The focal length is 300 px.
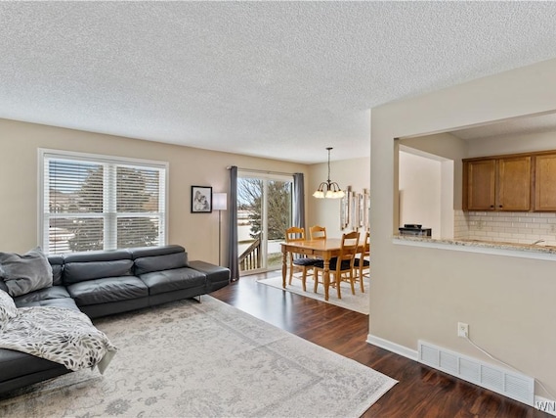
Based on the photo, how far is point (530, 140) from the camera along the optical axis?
3.77 metres

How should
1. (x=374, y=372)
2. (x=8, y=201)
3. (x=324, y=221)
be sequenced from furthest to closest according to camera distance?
(x=324, y=221)
(x=8, y=201)
(x=374, y=372)

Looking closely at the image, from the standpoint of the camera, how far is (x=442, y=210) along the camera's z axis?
4.24m

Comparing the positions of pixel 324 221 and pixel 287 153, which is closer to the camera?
pixel 287 153

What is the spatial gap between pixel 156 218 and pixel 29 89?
2.52m

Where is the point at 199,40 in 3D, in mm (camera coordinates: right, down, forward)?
(-495, -1066, 1901)

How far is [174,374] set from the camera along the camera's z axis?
240cm

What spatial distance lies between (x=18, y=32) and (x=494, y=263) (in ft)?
12.0

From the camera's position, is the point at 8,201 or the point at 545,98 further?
the point at 8,201

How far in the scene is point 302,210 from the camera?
687cm

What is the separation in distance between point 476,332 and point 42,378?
3229 millimetres

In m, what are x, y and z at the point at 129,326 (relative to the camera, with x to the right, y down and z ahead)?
(-1.65, 1.30, 3.33)

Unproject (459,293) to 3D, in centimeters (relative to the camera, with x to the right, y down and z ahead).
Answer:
(153, 71, 250)

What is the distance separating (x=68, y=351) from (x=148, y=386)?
0.61 metres

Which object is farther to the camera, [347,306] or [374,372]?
[347,306]

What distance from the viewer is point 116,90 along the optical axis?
9.00 ft

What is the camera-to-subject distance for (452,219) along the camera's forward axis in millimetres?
4140

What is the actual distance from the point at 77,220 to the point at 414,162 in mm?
5152

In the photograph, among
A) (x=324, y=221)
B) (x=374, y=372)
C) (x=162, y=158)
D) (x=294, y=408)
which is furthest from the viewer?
(x=324, y=221)

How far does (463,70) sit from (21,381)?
379cm

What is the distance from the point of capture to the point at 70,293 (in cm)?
326

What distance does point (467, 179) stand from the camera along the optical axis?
4230 mm

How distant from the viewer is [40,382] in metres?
2.15
